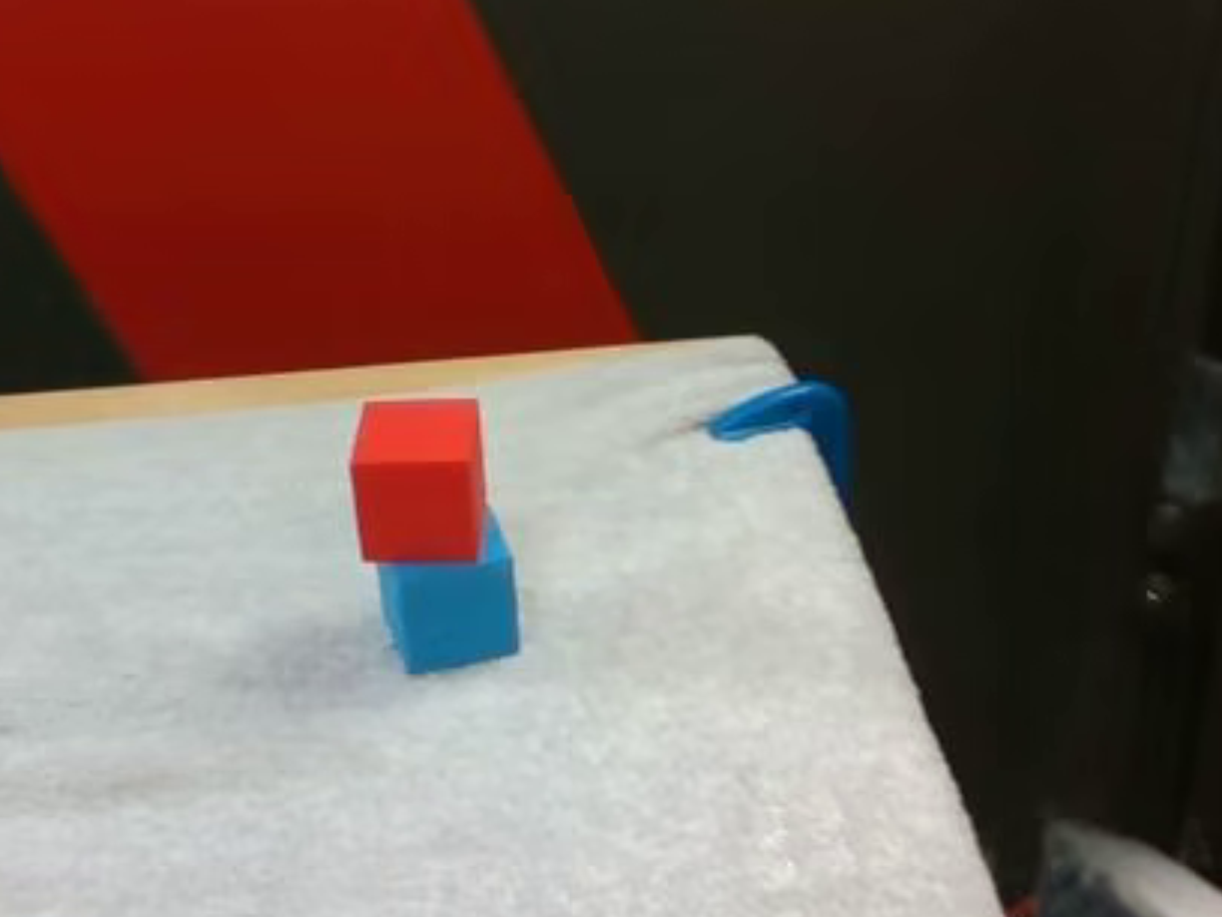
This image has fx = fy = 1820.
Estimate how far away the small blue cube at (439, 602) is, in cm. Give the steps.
Physical size ~ 4.5 cm
Edges: (386, 620), (514, 577)
Size in the image = sqrt((514 - 386)**2 + (620 - 577)**2) = 135 px
Depth = focal length * physical size / size in the image = 1820 * 4.5 / 135 = 60.7 cm
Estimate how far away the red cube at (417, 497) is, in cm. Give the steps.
Physical size ~ 5.4 cm
Edges: (417, 400), (417, 561)
Size in the image = 561 - 400 = 161 px
Depth = focal length * physical size / size in the image = 1820 * 5.4 / 161 = 61.0 cm
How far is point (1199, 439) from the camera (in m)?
0.893
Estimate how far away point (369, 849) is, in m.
0.538
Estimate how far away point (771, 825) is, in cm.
53.6
